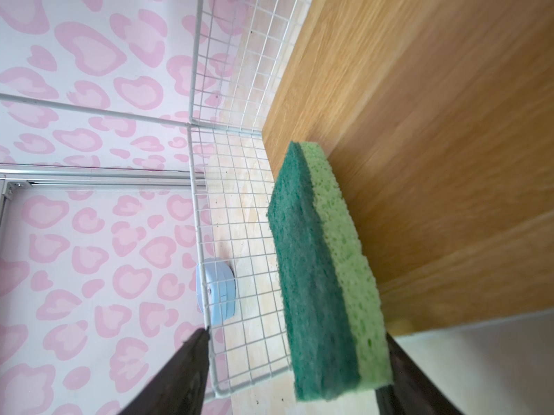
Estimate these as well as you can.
[request] Left of the end effector or right of it, where's the green sponge?
[reply] Right.
[request] Should the gripper go up or down in the onboard camera view so it's aimed squarely at the green sponge?
[reply] Up.
[request] Report the depth value at the green sponge.
[reply] 79 millimeters.
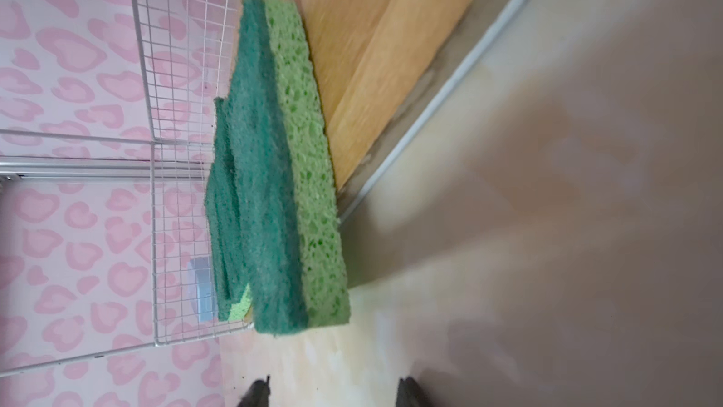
[request] Left of the end effector or right of it, where's the green sponge at [278, 250]?
[reply] Left.
[request] Should the gripper go up or down in the onboard camera view so it's aimed squarely at the green sponge at [278, 250]?
[reply] Up.
[request] Report the depth value at the green sponge at [278, 250].
[reply] 95 millimeters.
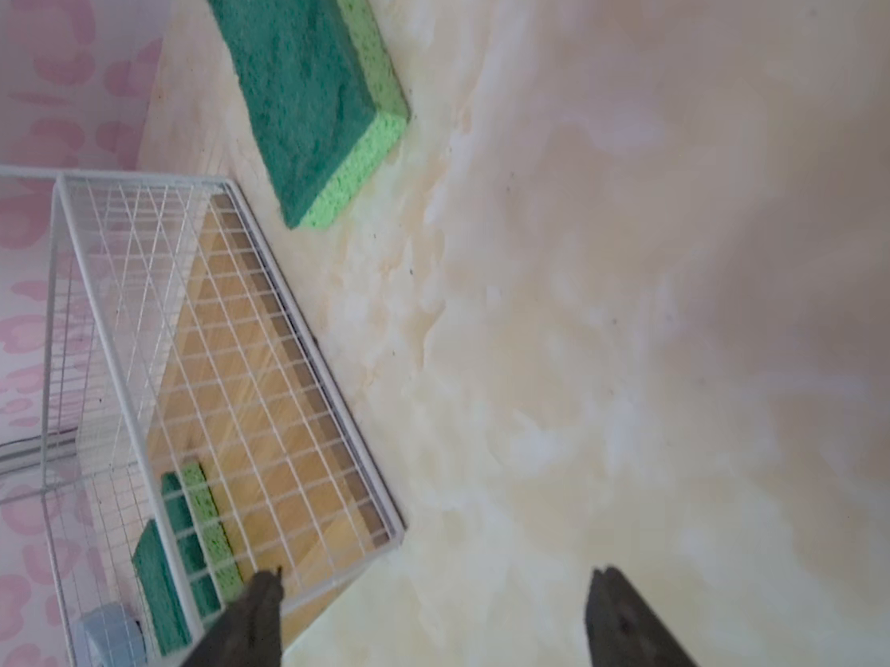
[request] Left of the end effector or right of it, where's the green sponge at [326, 104]?
[reply] Left.
[request] Should the gripper go up or down in the onboard camera view so it's aimed squarely at the green sponge at [326, 104]?
[reply] Up.
[request] Report the depth value at the green sponge at [326, 104].
[reply] 192 millimeters.
